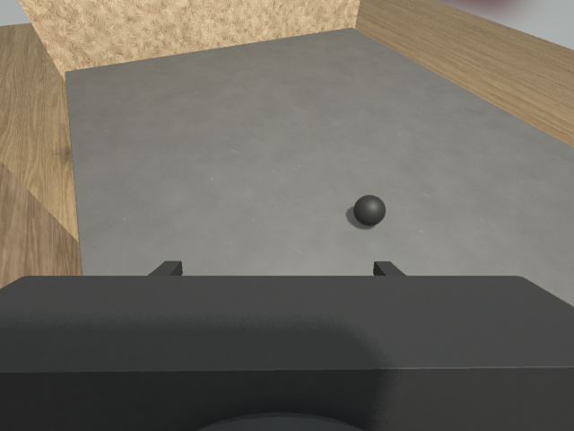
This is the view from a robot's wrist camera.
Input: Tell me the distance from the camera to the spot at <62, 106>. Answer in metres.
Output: 2.098
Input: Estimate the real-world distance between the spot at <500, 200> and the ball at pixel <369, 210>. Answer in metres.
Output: 0.236
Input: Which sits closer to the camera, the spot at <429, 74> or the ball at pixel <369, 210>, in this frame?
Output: ball at pixel <369, 210>
